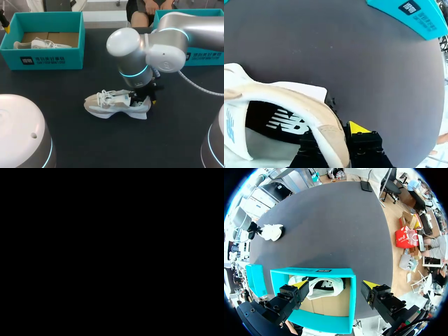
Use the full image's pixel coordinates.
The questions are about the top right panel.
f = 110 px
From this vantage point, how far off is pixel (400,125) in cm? 23.5 centimetres.
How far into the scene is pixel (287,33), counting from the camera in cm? 15.6 centimetres.
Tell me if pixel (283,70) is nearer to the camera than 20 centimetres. Yes.
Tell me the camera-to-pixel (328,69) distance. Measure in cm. 17.9 centimetres.
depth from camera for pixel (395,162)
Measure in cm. 23.4 centimetres.
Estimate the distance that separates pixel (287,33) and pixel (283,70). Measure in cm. 6.6 centimetres.
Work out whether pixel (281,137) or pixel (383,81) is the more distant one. Pixel (383,81).
